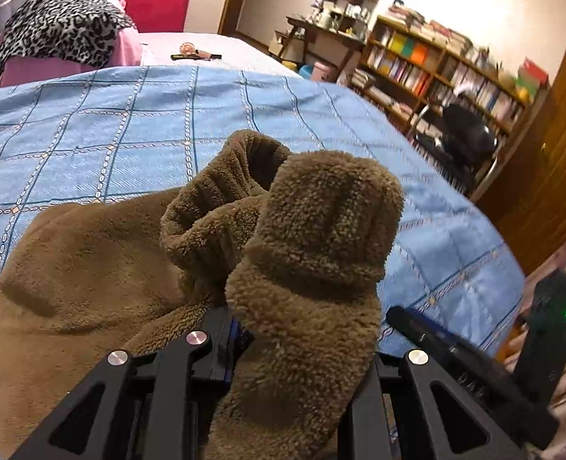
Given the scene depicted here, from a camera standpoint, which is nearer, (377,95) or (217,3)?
(377,95)

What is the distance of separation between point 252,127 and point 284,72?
4.258 feet

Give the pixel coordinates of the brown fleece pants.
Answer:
(101, 263)

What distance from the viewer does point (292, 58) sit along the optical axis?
296.7 centimetres

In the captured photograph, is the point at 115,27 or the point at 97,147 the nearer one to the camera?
the point at 97,147

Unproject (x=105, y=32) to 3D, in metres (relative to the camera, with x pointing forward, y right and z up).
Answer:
(0.583, -0.637, 0.719)

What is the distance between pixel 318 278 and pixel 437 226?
1.481 feet

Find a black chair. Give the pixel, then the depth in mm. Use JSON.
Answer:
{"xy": [467, 140], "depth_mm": 1262}

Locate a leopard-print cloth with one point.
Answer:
(58, 25)

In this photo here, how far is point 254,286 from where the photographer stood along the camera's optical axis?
0.07 meters

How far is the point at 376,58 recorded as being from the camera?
2.04 m

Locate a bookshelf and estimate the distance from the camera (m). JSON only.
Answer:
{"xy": [441, 67], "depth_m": 1.523}

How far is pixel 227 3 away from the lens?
8.637 ft

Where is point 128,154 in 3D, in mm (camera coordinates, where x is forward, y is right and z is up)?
(341, -236, 115)

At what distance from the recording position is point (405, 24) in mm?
1566

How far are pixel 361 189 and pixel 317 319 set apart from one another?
0.04 meters

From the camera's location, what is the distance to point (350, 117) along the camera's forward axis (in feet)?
2.18

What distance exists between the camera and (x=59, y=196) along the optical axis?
0.817 ft

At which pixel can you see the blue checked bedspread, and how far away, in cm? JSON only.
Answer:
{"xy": [101, 131], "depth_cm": 35.8}

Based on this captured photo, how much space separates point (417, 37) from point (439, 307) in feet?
7.67

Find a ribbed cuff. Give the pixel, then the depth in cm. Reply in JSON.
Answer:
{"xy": [224, 195], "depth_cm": 14.3}

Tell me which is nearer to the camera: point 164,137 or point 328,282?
point 328,282

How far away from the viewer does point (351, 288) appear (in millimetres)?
69
